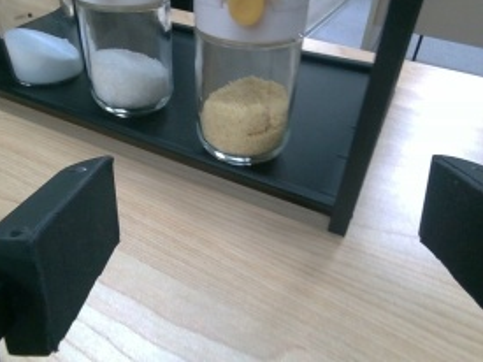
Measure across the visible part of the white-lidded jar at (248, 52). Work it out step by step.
Real size: about 5.4 cm
Endpoints: (197, 52), (299, 52)
Apparent size = 299 - 197 = 102 px
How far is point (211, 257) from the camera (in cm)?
19.8
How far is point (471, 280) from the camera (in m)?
0.081
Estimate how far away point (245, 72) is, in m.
0.197
